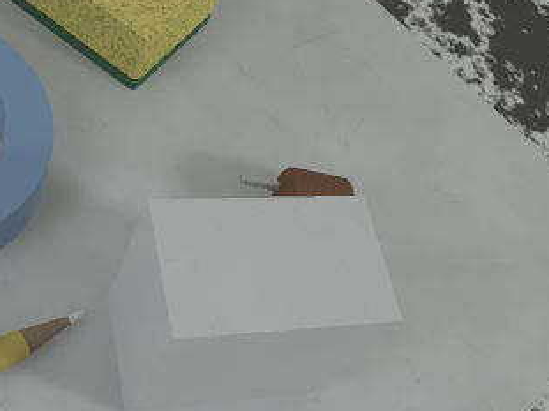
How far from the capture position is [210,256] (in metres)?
0.24

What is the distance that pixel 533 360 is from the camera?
359mm

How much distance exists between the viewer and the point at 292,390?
30.3cm

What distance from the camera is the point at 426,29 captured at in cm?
45.1
